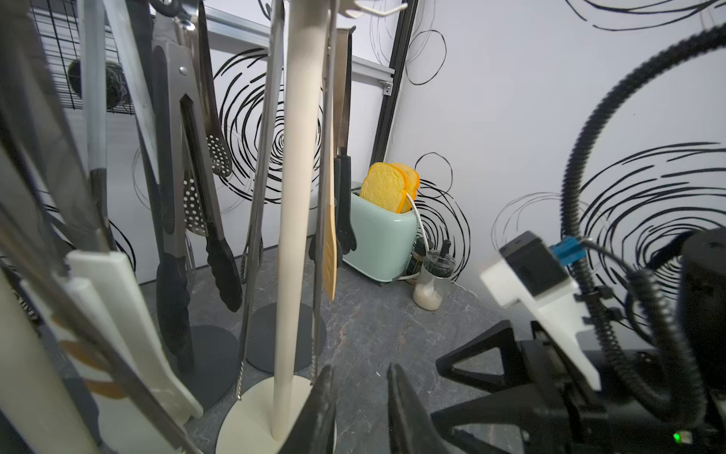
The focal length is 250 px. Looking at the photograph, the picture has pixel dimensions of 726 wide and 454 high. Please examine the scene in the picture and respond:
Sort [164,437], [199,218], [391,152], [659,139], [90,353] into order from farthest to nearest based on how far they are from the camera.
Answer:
[391,152], [659,139], [199,218], [164,437], [90,353]

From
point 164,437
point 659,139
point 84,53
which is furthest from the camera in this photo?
point 659,139

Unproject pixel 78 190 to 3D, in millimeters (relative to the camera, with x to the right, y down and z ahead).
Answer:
(-104, -14, 93)

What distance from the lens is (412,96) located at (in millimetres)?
704

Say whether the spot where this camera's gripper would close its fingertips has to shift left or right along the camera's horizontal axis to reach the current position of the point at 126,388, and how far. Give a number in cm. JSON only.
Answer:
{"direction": "left", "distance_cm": 9.9}

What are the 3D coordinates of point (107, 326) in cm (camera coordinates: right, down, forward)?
(-10.2, 3.6, 10.2)

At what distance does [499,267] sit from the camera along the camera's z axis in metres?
0.173

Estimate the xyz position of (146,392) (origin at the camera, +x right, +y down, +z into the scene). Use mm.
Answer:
(-94, 67, 111)

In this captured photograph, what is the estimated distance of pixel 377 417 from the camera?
354 mm

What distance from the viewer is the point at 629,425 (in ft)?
0.485

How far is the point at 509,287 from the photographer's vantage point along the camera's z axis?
171 millimetres

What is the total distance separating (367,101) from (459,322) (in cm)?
57.8

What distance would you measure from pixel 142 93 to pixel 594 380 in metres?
0.335

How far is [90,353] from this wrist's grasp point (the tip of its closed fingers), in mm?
108

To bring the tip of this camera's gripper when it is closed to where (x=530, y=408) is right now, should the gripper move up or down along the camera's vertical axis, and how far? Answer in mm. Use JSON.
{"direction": "down", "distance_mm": 47}

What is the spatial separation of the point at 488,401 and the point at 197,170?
0.270 meters

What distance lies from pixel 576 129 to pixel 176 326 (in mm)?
671

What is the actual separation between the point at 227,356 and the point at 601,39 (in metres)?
0.780

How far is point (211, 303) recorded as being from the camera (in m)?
0.463

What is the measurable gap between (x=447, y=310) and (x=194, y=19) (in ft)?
1.923

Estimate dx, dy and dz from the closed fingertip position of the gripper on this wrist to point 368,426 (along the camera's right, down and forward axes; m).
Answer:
(0.011, 0.198, 0.246)

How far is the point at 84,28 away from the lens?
0.479 feet

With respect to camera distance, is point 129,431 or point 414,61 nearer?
point 129,431

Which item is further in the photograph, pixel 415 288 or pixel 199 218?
pixel 415 288

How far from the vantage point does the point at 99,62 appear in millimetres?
157

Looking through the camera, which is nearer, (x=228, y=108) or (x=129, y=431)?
(x=129, y=431)

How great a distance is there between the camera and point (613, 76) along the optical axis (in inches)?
16.91
